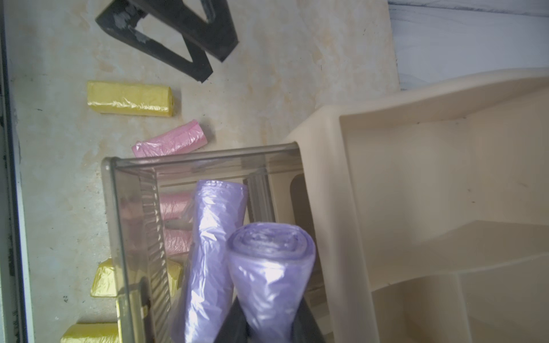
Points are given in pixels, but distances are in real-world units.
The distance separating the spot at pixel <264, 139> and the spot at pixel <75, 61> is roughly 29.9 centimetres.
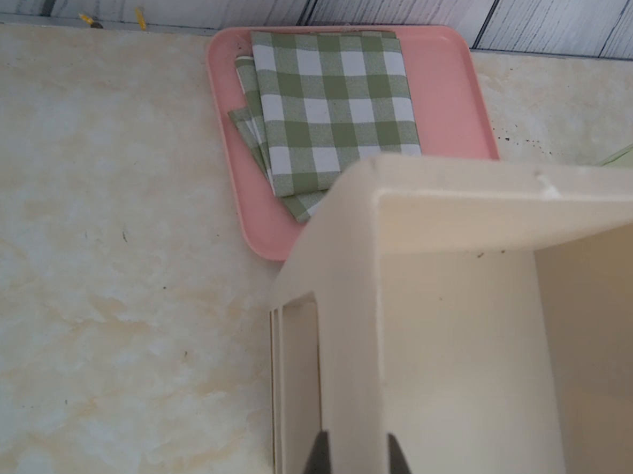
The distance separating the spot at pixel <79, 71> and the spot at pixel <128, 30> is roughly 5.6 centimetres.
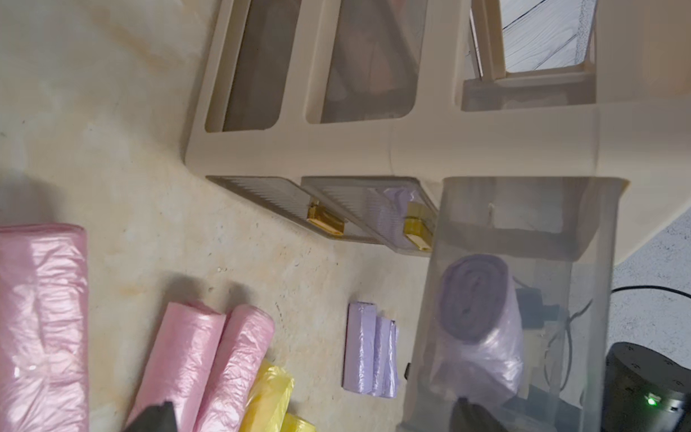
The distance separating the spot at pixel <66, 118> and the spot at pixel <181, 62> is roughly 8.3 centimetres.
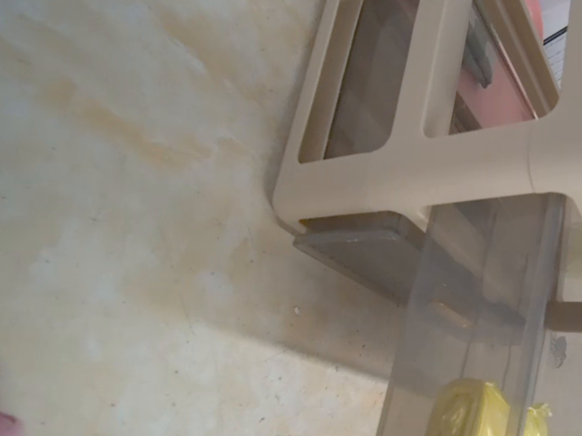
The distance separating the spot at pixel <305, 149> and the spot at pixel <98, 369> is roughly 12.6 centimetres.
